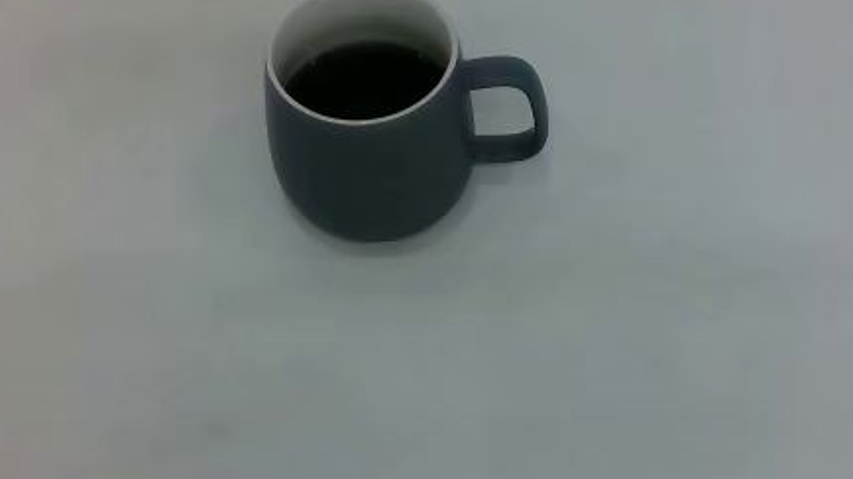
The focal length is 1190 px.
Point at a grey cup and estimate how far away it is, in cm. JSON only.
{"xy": [370, 124], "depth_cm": 49.4}
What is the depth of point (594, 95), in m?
0.61
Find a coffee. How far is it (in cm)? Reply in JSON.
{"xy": [362, 75], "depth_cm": 56.9}
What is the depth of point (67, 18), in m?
0.63
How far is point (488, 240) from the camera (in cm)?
56.5
